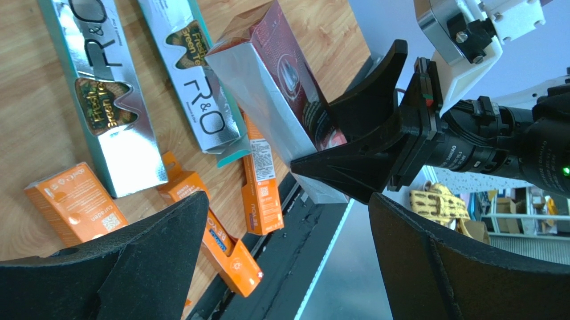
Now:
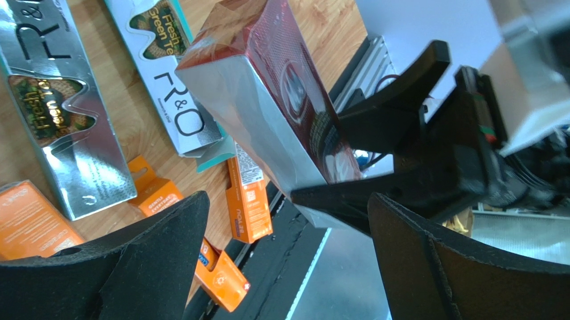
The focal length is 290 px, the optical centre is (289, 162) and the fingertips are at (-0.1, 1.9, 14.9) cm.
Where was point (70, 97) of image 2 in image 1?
[120, 96]
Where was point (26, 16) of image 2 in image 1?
[92, 34]
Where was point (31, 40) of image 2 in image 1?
[94, 52]
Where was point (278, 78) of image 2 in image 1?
[276, 63]
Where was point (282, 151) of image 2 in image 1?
[281, 122]
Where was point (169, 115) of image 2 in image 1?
[195, 116]
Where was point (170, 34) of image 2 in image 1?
[198, 49]
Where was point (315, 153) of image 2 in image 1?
[307, 126]
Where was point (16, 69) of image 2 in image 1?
[82, 73]
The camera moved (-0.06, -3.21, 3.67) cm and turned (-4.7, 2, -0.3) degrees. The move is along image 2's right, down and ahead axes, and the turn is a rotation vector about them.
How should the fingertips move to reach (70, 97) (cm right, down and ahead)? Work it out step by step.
Same point in image 1: (120, 96)
Lens distortion: small
Corrected for the turn = (120, 96) rotated by (4.7, -2, 0.3) degrees = (102, 68)
Shift in x = 102 - 70 = 32 px
Pixels from centre = 102 - 289 = -187 px
Depth = (focal length * move right - pixels from centre * move ahead) / shift = (290 * (-0.06) - (-187) * 3.67) / 32 = (-17.4 - (-686.29)) / 32 = 668.89 / 32 = 20.9 cm
Right of the camera ~ -16.0 cm
Down from the camera ~ -4.8 cm
From the fingertips = (right, down, depth) - fingertips = (-16.0, -4.8, 20.9) - (-0.1, 1.9, 14.9) = (-15.9, -6.7, 6.0) cm
Between the fingers? no
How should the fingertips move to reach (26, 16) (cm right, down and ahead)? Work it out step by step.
Same point in image 1: (92, 34)
Lens distortion: small
Corrected for the turn = (92, 34) rotated by (4.7, -2, 0.3) degrees = (69, 0)
Shift in x = 69 - 26 = 43 px
Pixels from centre = 69 - 289 = -220 px
Depth = (focal length * move right - pixels from centre * move ahead) / shift = (290 * (-0.06) - (-220) * 3.67) / 43 = (-17.4 - (-807.4)) / 43 = 790 / 43 = 18.4 cm
Right of the camera ~ -16.8 cm
Down from the camera ~ -9.4 cm
From the fingertips = (right, down, depth) - fingertips = (-16.8, -9.4, 18.4) - (-0.1, 1.9, 14.9) = (-16.7, -11.3, 3.5) cm
Between the fingers? no
